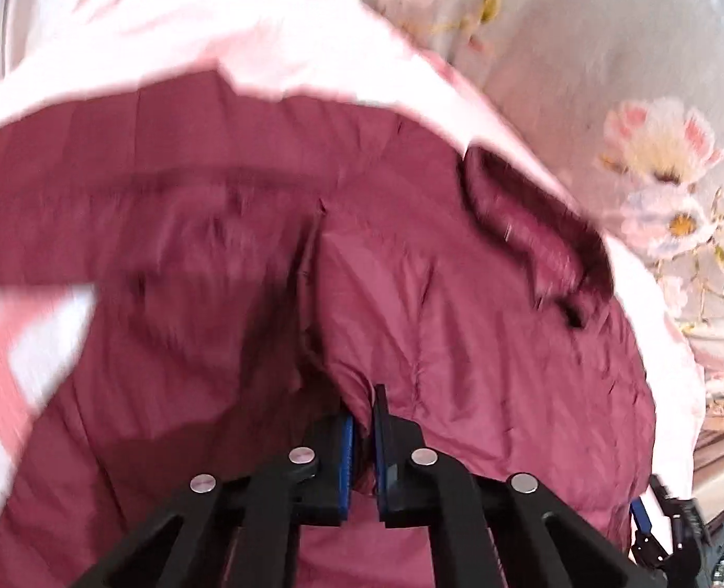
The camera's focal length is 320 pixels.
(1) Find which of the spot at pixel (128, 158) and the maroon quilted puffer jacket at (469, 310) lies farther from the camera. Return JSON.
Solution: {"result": "maroon quilted puffer jacket at (469, 310)"}
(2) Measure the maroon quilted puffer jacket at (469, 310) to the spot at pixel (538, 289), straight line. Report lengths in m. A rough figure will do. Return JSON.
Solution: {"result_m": 0.11}
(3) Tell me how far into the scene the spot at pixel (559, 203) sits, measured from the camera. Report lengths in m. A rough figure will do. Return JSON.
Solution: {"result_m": 0.29}
